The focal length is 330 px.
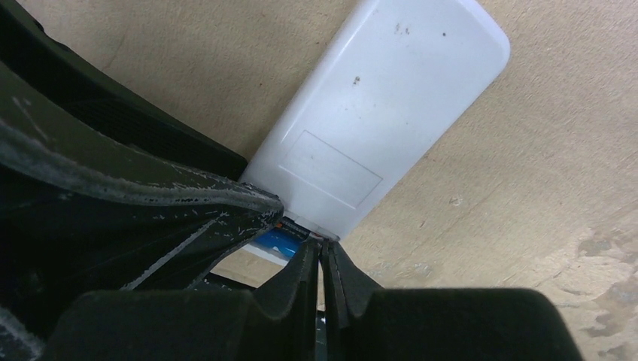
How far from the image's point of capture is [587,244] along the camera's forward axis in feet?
0.54

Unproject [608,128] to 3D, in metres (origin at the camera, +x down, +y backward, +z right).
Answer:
(-0.024, -0.136, 0.120)

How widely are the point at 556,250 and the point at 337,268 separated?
0.13 m

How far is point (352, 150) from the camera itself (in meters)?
0.12

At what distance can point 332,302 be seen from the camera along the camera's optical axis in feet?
0.28

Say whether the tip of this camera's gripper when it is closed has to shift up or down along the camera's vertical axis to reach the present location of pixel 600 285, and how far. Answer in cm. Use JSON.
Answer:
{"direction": "down", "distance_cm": 2.9}

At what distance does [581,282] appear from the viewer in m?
0.18

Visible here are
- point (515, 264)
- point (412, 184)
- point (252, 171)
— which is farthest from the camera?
point (515, 264)

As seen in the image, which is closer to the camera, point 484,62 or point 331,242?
point 484,62

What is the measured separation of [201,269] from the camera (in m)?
0.11

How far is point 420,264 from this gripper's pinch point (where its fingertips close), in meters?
0.06

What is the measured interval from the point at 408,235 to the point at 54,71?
14.9 centimetres

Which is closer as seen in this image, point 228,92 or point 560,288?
point 228,92

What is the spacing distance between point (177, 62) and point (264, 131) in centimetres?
4.3

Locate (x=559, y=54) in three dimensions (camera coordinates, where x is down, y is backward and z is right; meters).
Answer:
(-0.050, -0.123, 0.089)

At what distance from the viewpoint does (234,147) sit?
14.5 cm

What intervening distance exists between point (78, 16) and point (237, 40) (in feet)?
0.20

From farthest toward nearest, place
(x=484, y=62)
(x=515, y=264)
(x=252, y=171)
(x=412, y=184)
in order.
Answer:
(x=515, y=264) > (x=412, y=184) > (x=252, y=171) > (x=484, y=62)

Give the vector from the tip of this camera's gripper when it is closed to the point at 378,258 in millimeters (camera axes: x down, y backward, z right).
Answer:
(13, -25, 30)

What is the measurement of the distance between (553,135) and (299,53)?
0.11m

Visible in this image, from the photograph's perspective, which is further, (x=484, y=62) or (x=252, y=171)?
(x=252, y=171)

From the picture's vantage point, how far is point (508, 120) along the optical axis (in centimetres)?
13.6

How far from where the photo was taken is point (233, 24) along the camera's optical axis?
0.12 metres

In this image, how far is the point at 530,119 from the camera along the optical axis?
0.14 meters

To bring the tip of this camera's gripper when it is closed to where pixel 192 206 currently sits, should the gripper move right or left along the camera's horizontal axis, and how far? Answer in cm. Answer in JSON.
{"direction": "left", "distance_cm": 3.4}

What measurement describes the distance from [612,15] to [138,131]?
0.17 metres

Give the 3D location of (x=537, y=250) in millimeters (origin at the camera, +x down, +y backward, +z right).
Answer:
(34, -168, 111)
